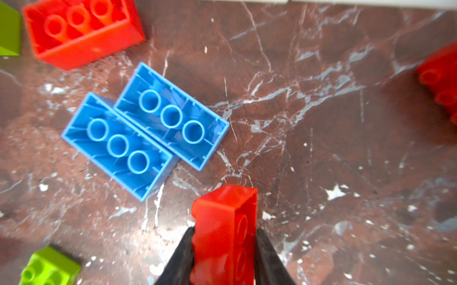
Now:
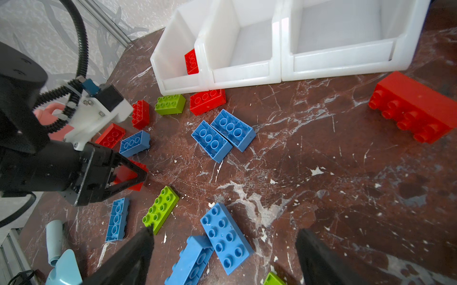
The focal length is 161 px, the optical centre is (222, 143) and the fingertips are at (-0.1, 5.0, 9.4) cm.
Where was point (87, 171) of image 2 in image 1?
out of view
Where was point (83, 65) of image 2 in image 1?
out of view
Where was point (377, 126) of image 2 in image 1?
[421, 114]
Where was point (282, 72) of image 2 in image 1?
out of view
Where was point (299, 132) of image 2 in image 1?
[307, 120]
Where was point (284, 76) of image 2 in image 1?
out of view
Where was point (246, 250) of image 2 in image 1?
out of view
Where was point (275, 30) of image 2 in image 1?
out of view
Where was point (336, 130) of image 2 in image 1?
[366, 118]
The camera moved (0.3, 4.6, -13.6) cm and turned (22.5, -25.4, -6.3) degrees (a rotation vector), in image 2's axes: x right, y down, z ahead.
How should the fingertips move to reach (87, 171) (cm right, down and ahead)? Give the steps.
Match in image 1: out of view, so can't triangulate
Depth: about 18.5 cm
Right of the camera: about -15.5 cm
Down from the camera: about 3.0 cm
From the fingertips = (right, down, depth) - fingertips = (-15.5, 3.0, 18.5) - (-0.1, 5.0, 9.4) = (-15.4, -2.0, 9.1) cm
Between the fingers? no
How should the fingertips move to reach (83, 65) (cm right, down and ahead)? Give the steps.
Match in image 1: out of view, so can't triangulate
Depth: about 20.1 cm
Right of the camera: about -17.4 cm
Down from the camera: about -9.1 cm
From the fingertips = (right, down, depth) - fingertips = (-17.4, -9.1, 20.1) - (-0.1, 5.0, 9.4) = (-17.3, -14.1, 10.7) cm
Between the fingers? no
